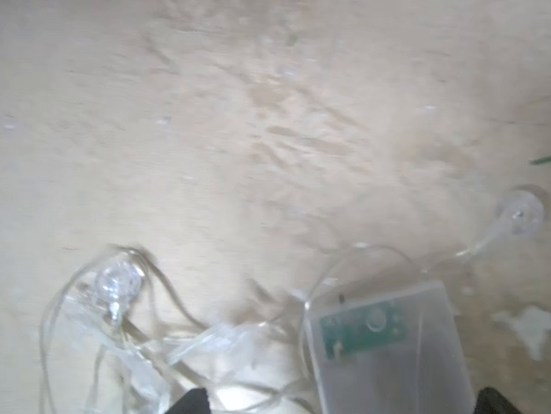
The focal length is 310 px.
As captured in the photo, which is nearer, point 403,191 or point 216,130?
point 403,191

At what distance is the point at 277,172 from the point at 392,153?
0.172 ft

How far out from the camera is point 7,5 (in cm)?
22.4

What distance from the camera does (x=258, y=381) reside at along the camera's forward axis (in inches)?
5.14

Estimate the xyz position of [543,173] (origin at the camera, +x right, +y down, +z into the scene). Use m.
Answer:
(0.108, -0.013, 0.107)

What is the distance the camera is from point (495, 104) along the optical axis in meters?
0.119

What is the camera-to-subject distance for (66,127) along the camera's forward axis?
192 millimetres

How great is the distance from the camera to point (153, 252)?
160 millimetres

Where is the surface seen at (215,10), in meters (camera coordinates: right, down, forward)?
(-0.028, -0.093, 0.176)

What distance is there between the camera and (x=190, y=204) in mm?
158

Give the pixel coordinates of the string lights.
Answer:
(114, 290)

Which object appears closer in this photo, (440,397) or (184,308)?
(440,397)

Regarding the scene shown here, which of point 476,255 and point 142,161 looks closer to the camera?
point 476,255

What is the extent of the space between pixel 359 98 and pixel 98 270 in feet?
0.477

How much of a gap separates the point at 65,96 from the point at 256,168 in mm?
117

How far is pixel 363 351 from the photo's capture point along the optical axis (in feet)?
0.387

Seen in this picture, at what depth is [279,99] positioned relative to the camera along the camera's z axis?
15.4 centimetres

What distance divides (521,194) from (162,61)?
181 millimetres
